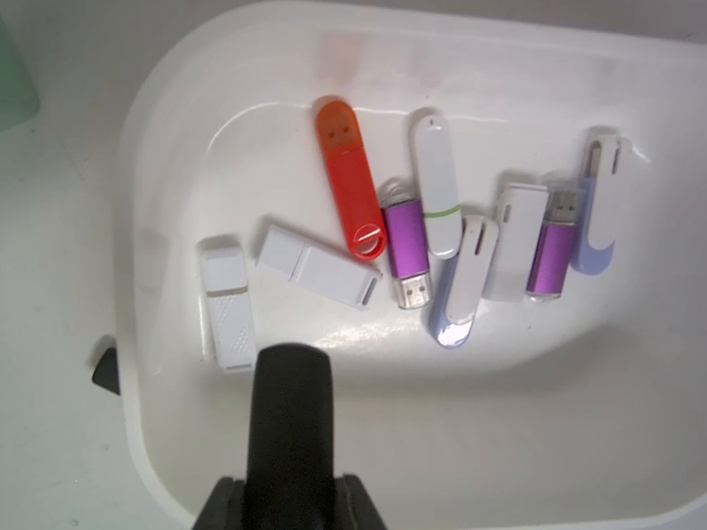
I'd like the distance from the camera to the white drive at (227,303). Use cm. 17.5 cm.
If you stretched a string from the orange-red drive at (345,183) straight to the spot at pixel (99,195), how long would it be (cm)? 10.3 cm.
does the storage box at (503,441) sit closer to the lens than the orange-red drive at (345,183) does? No.
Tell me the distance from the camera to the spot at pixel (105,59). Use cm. 14.5 cm.
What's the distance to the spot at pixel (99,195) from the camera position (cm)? 15.6 cm.
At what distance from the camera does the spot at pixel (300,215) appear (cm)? 17.9 cm.
